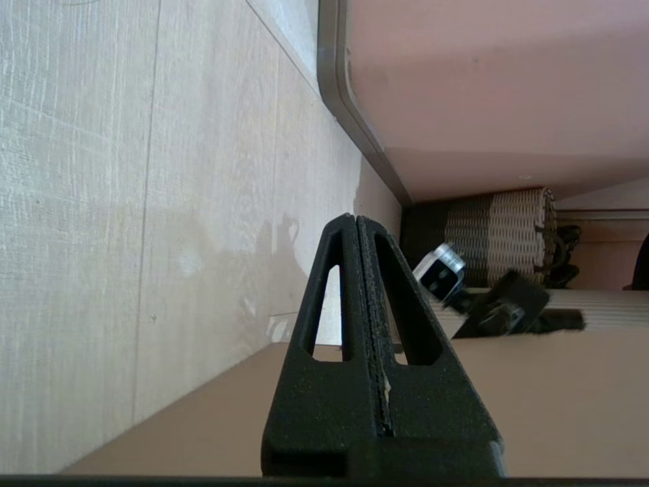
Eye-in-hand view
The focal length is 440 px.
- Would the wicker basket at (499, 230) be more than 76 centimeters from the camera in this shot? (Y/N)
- Y
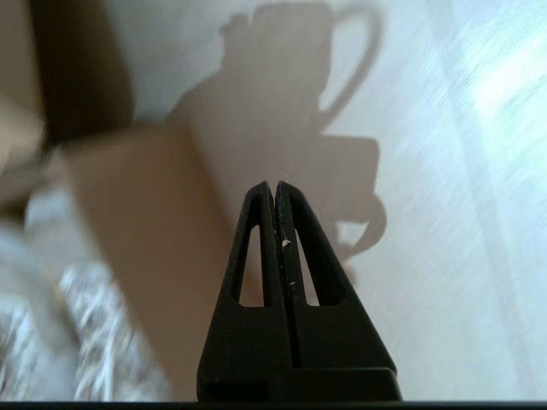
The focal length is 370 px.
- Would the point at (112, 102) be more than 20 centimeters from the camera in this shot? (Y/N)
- Y
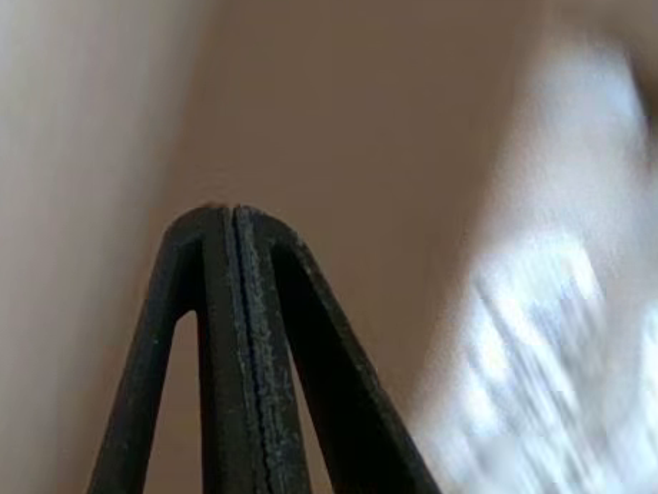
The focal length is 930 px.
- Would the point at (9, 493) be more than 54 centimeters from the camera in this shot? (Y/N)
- N
